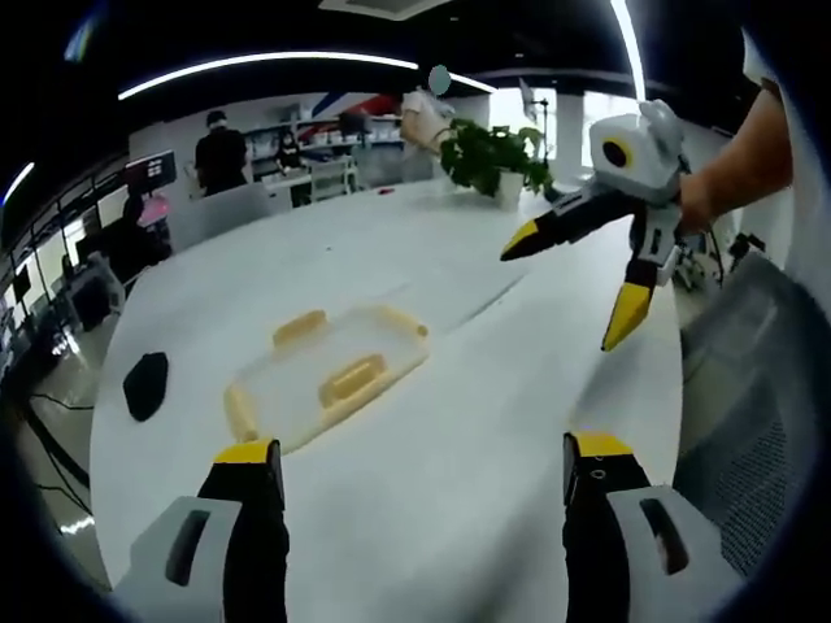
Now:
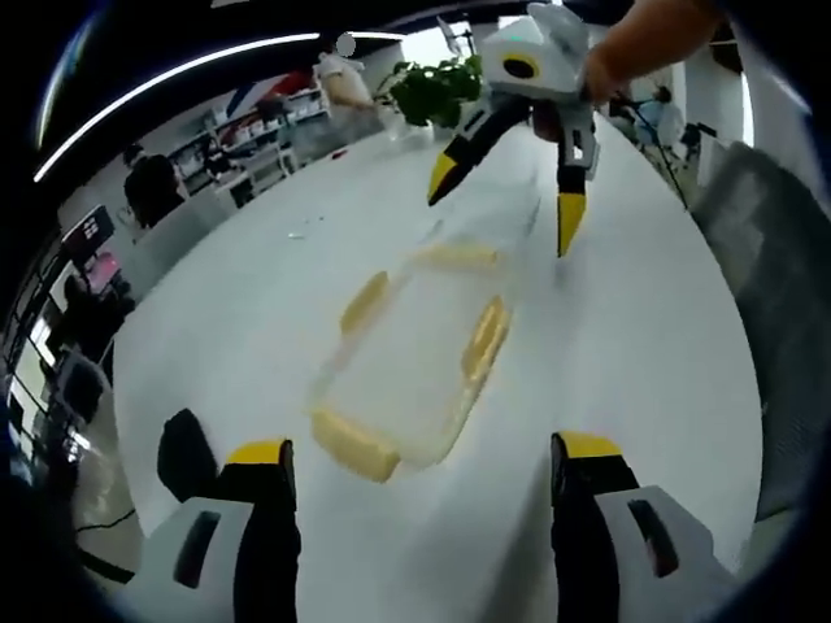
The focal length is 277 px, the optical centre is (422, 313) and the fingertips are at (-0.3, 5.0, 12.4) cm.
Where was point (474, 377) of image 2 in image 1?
[330, 409]
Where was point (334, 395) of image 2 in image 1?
[251, 385]
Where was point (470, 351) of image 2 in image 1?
[327, 389]
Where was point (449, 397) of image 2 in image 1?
[310, 417]
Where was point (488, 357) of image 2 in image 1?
[351, 401]
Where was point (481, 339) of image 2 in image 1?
[340, 384]
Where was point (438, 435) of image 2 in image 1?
[294, 437]
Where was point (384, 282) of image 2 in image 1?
[321, 320]
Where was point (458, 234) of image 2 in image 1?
[412, 300]
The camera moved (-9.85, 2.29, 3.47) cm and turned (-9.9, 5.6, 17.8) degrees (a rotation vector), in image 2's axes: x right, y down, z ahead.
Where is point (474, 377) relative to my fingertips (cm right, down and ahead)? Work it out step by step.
Match in image 1: (330, 409)
Lens distortion: small
Corrected for the turn = (330, 409) rotated by (9.9, -5.6, -17.8) degrees = (331, 387)
Shift in x = 331 − 474 = -143 px
Pixels from centre = 331 − 422 = -91 px
Depth = (focal length × move right − pixels from centre × move ahead) ÷ shift = (277 × (-9.85) − (-91) × 3.47) ÷ (-143) = (-2728.45 − (-315.77)) ÷ (-143) = -2412.68 ÷ (-143) = 16.9 cm
Right of the camera ≈ 3.3 cm
Down from the camera ≈ 4.0 cm
From the fingertips = (right, down, depth) − fingertips = (3.3, 4.0, 16.9) − (-0.3, 5.0, 12.4) = (3.6, -1.0, 4.5) cm
Between the fingers? no
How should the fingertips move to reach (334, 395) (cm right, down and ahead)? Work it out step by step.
Match in image 1: (251, 385)
Lens distortion: too large to triangulate
Depth by eye ≈ 18.7 cm
Right of the camera ≈ -6.4 cm
Down from the camera ≈ 6.0 cm
From the fingertips = (right, down, depth) − fingertips = (-6.4, 6.0, 18.7) − (-0.3, 5.0, 12.4) = (-6.1, 1.0, 6.3) cm
Between the fingers? no
